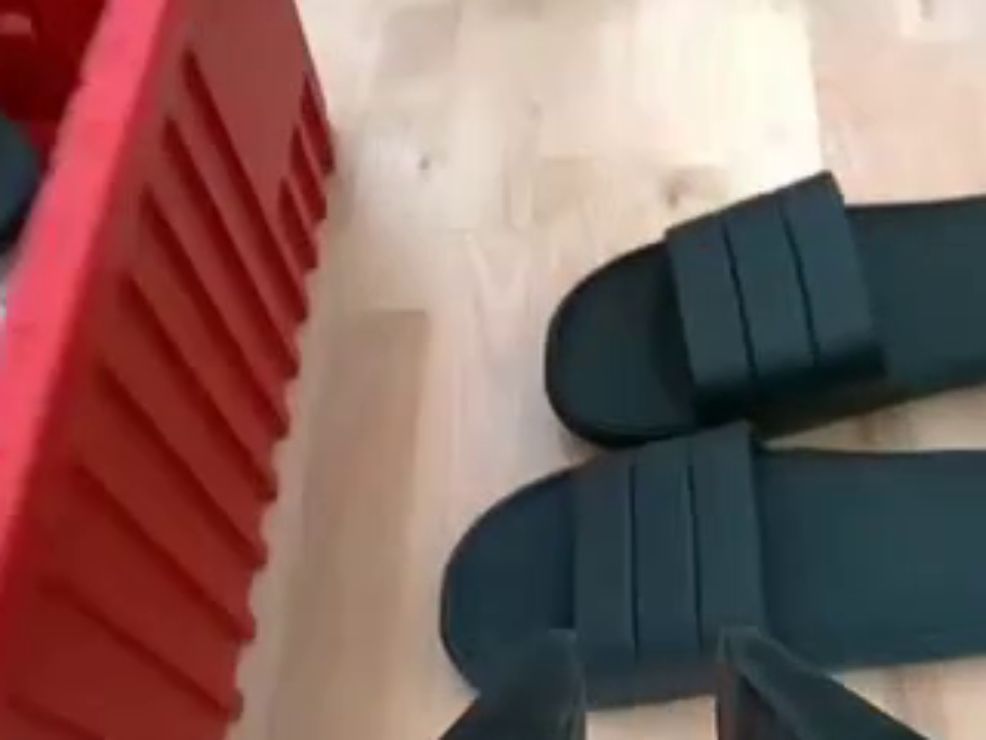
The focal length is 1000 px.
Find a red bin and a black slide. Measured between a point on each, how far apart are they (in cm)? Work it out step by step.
Red bin: at (50, 710), depth ~ 24.2 cm
Black slide: at (811, 309), depth ~ 38.1 cm
Gap across the image ~ 25.2 cm
Depth gap = 38.1 - 24.2 = 13.9 cm
Distance = sqrt(gap across the image**2 + depth gap**2) = sqrt(25.2**2 + 13.9**2) = 28.8 cm
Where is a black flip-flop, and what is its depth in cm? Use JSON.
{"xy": [879, 556], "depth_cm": 36.3}
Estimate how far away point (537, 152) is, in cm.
51.2
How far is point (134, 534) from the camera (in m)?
0.29
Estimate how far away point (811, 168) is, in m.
0.49
